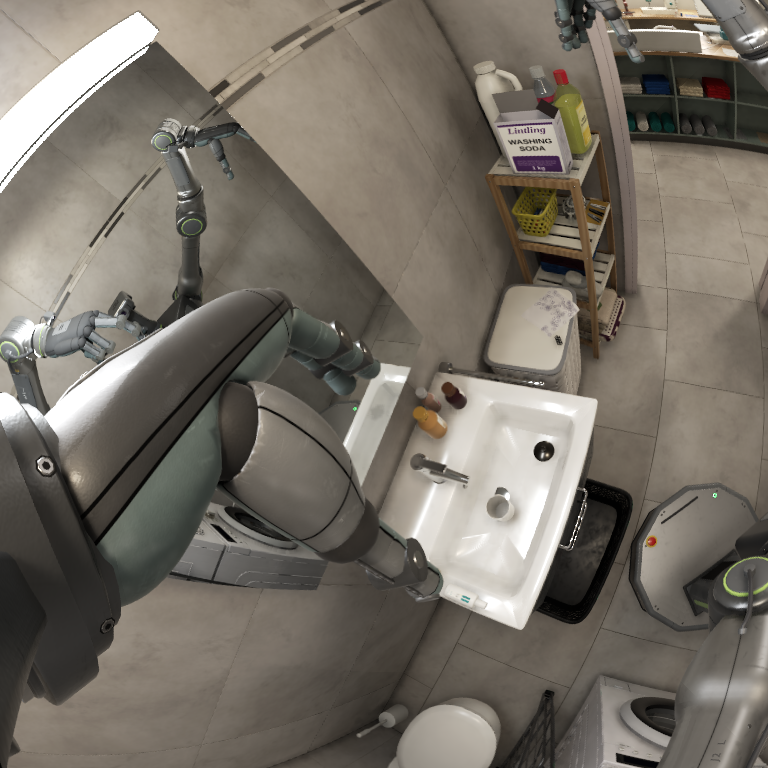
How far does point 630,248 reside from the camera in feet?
4.820

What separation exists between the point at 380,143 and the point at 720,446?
6.090 feet

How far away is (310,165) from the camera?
2.138ft

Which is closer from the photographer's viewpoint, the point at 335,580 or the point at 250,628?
the point at 250,628

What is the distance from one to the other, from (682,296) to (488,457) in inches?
64.70

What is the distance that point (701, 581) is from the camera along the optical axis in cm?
80.2

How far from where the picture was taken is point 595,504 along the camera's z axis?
1423mm

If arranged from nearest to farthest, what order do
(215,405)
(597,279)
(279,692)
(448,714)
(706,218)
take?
1. (215,405)
2. (279,692)
3. (448,714)
4. (597,279)
5. (706,218)

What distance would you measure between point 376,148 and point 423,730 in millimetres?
1918

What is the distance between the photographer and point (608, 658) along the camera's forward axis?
3.464ft

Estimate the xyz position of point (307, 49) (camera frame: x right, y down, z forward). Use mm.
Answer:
(-169, -737, 556)

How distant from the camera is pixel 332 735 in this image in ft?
3.500

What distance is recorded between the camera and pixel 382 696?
4.418ft

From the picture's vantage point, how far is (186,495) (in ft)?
0.206

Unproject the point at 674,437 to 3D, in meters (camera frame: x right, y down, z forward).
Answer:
(1.368, 0.252, 1.334)

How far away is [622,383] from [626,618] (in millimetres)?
1134

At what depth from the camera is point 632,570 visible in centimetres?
109.1

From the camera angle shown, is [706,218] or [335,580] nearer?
[335,580]

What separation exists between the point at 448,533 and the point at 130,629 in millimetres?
816

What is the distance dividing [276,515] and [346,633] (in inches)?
47.93

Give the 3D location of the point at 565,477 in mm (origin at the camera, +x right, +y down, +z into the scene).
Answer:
(449, 231, 810)

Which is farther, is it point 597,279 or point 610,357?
point 610,357

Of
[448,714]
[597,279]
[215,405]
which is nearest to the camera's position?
[215,405]
